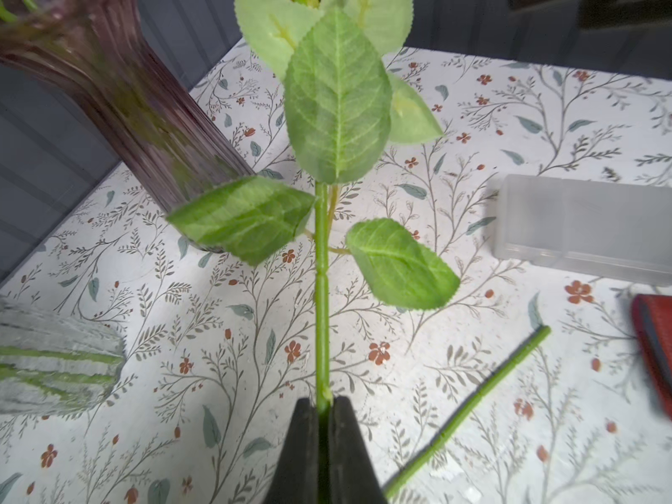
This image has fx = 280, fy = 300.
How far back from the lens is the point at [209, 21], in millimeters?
The depth is 477 mm.
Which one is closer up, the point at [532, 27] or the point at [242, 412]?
It looks like the point at [242, 412] is nearer.
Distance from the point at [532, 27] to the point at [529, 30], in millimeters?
Roughly 4 mm in a straight line.
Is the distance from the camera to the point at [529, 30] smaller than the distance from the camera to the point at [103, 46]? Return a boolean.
False
